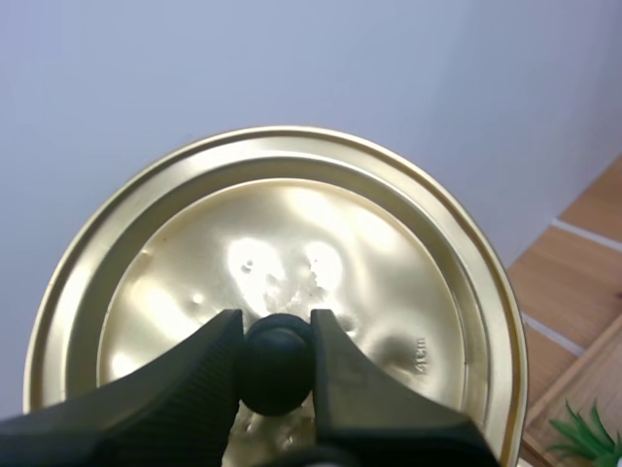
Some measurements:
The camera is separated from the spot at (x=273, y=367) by 11.1 centimeters.
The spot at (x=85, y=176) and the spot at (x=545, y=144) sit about 51.8 centimeters from each other.
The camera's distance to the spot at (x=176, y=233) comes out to 14.7 centimeters.
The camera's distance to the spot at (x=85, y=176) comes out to 21.8 centimeters.
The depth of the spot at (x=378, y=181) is 14.4 centimeters.
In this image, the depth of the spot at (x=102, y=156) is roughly 21.9 centimeters.
